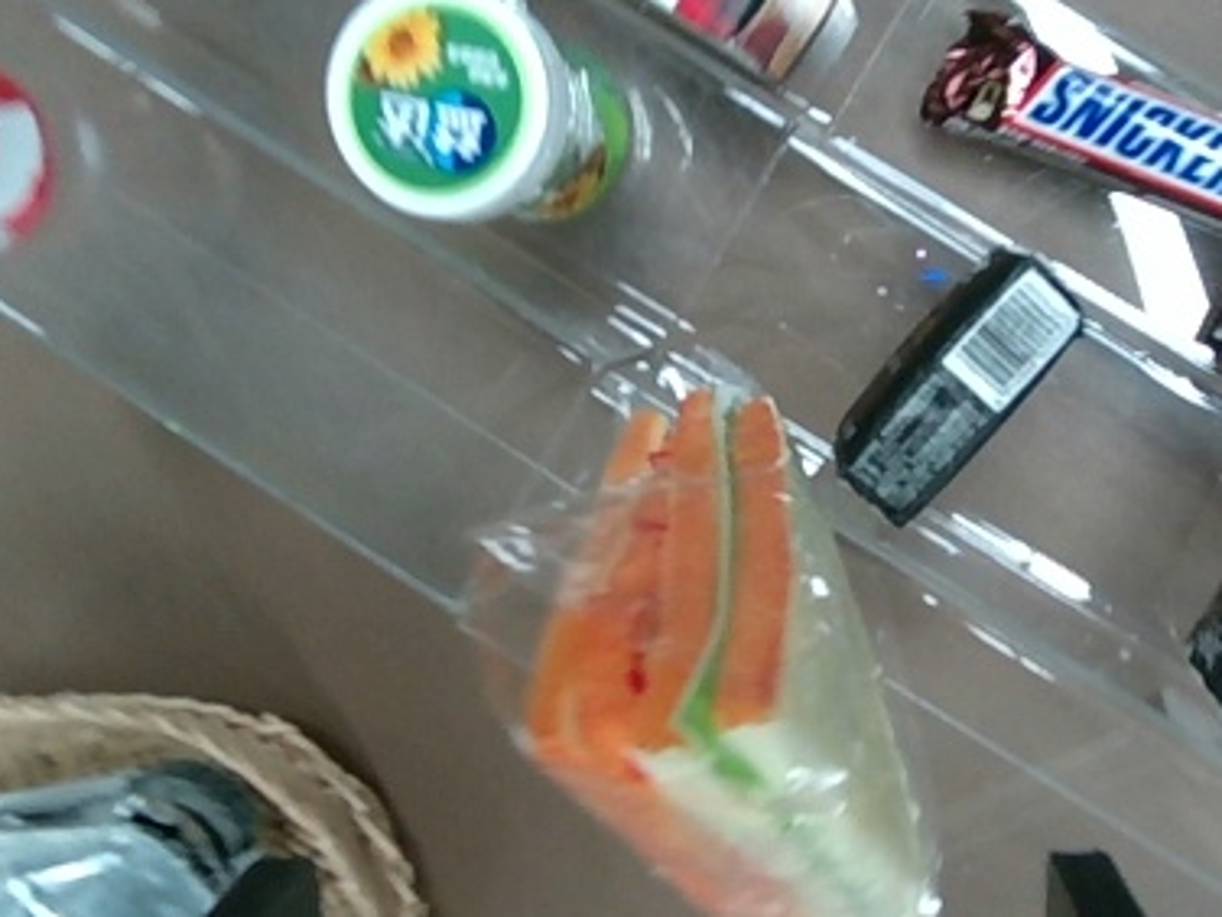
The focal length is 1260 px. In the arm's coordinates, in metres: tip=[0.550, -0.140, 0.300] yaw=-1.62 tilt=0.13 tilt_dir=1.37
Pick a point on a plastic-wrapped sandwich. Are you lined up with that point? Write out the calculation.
Plastic-wrapped sandwich: pixel (706, 687)
Spot straight below the gripper: (758, 725)
Offset right in the picture ≈ -0.009 m
Offset up in the picture ≈ 0.005 m
Picture right, in the arm's axes = (cos(yaw), sin(yaw)) = (cos(-1.62), sin(-1.62)) = (-0.049, -0.999)
Picture up, in the arm's axes = (-sin(yaw), cos(yaw)) = (0.999, -0.049)
Move = offset right × picture right + offset up × picture up = -0.009 × (-0.049, -0.999) + 0.005 × (0.999, -0.049) = (0.005, 0.009) m
New position = tip + move = (0.550, -0.140) + (0.005, 0.009) = (0.555, -0.131) m
Distance to move = √(0.005² + 0.009²) = 0.010 m
Lined up (within 0.02 m)? 0.010 < 0.02, so yes
